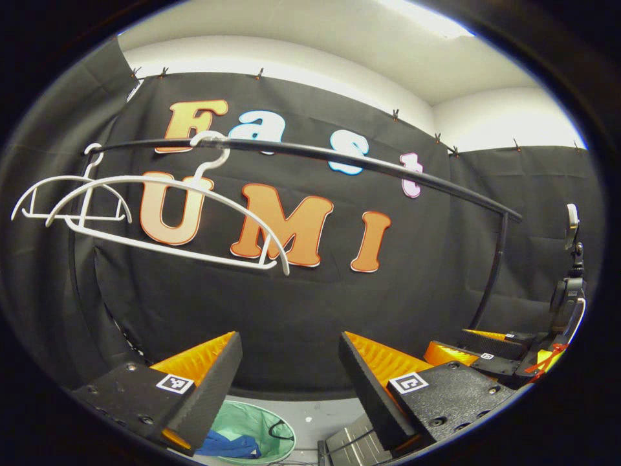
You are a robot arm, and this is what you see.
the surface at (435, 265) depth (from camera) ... 36 in
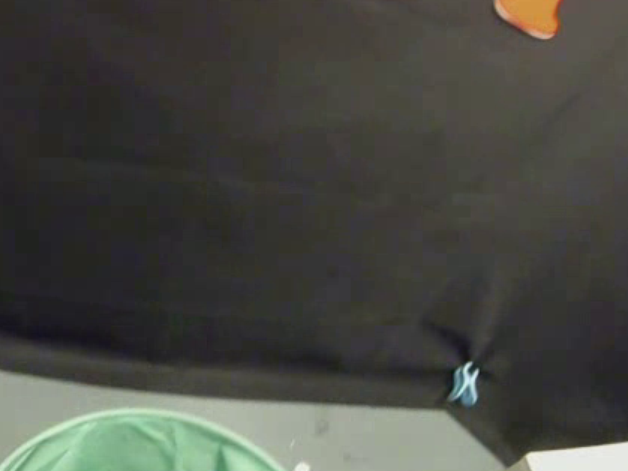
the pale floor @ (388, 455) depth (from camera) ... 42 in
